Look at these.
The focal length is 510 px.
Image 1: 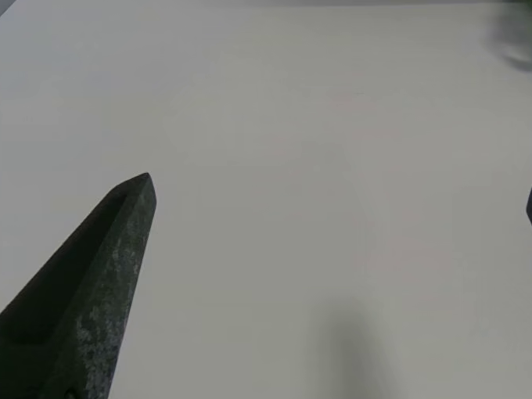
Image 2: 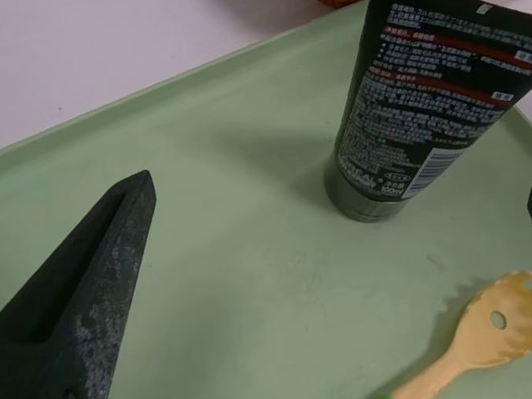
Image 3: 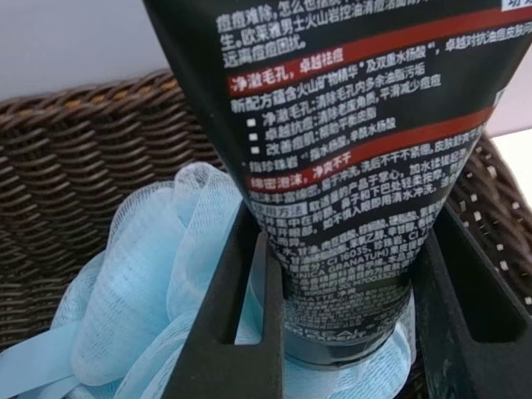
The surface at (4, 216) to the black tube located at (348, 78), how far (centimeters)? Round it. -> 24 cm
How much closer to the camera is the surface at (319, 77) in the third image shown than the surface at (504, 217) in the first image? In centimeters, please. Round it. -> 16 cm
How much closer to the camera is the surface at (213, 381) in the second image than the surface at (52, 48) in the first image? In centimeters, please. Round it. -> 16 cm
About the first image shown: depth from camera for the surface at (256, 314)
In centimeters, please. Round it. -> 20 cm
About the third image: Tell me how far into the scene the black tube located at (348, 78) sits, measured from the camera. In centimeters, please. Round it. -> 6 cm
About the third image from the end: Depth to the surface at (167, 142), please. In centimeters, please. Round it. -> 29 cm
